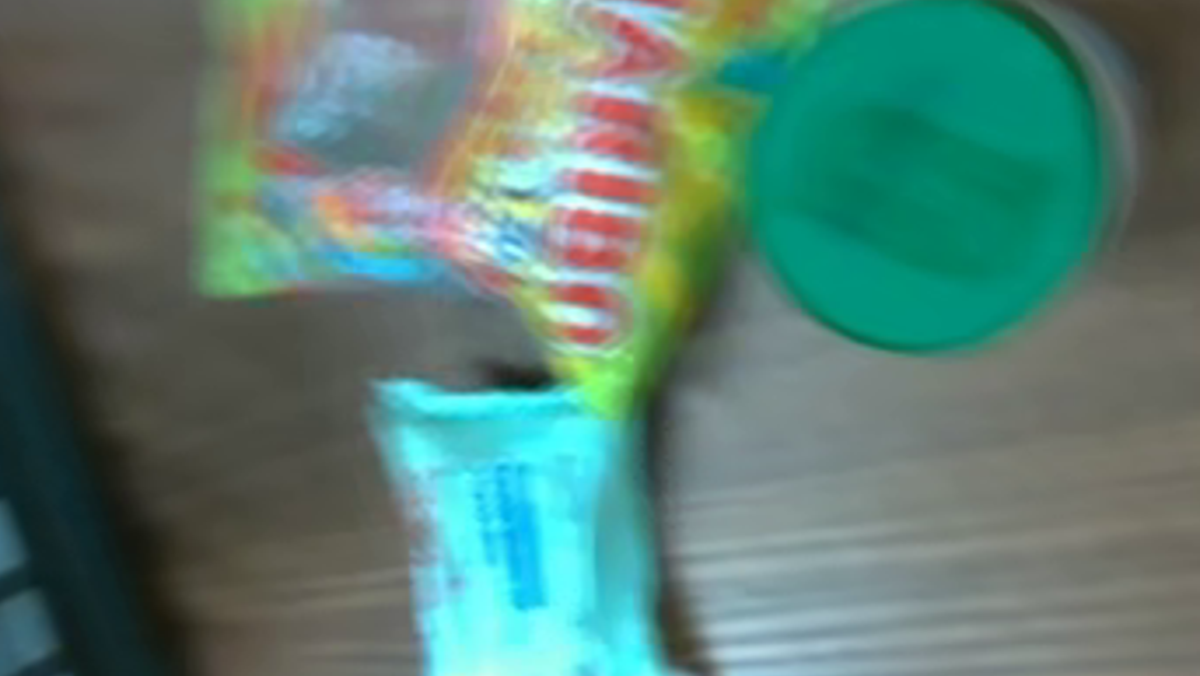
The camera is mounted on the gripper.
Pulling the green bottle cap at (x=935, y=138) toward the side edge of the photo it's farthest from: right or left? left
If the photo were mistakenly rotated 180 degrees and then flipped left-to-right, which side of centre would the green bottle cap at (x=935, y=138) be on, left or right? right
